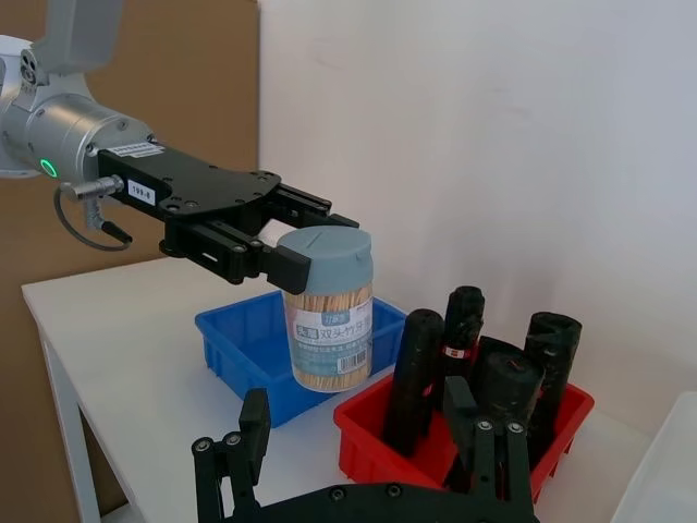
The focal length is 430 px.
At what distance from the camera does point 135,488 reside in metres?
0.392

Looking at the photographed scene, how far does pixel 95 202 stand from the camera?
29.1 centimetres

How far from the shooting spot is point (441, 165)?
64.4 cm

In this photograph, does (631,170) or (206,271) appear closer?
(631,170)

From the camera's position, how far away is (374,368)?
574 millimetres

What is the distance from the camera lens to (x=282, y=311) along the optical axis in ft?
2.107

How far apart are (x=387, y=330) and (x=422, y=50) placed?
40.8 centimetres

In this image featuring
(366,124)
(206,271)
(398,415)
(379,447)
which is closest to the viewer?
(379,447)

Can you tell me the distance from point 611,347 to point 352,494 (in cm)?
52.8

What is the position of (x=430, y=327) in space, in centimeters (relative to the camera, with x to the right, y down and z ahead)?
(7.6, 5.9, 38.9)

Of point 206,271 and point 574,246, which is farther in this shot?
point 206,271

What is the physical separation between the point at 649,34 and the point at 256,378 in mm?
541

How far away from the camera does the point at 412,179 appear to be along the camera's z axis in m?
0.688

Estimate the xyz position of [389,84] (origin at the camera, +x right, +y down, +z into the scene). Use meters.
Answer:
(0.067, -0.282, 0.678)

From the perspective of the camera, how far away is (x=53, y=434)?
2.742 feet

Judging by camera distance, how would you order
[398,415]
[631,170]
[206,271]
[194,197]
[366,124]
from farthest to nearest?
[206,271] → [366,124] → [631,170] → [398,415] → [194,197]

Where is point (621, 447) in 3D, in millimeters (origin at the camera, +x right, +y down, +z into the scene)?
(318, 215, 493)

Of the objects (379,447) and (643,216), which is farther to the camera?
(643,216)

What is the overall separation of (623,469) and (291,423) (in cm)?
36.7

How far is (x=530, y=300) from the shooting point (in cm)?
58.9

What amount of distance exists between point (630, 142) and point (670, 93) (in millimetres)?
56

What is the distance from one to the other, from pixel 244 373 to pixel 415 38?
523mm

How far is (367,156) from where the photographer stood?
0.744 meters
